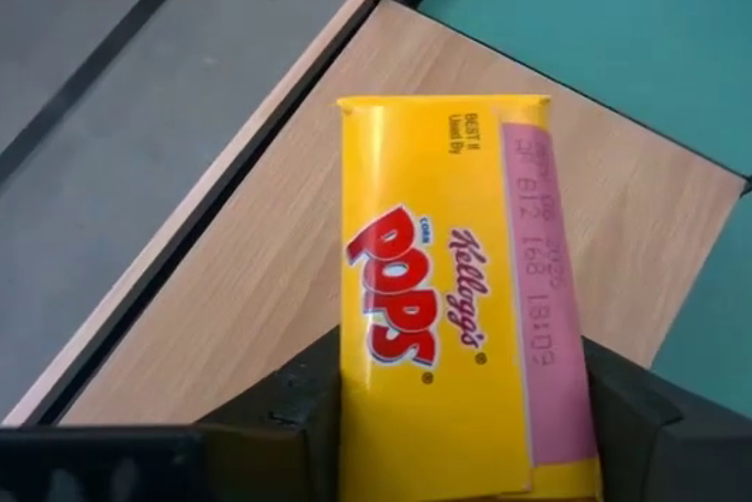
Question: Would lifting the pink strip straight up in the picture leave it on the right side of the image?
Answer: yes

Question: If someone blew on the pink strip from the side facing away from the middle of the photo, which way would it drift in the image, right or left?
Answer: left

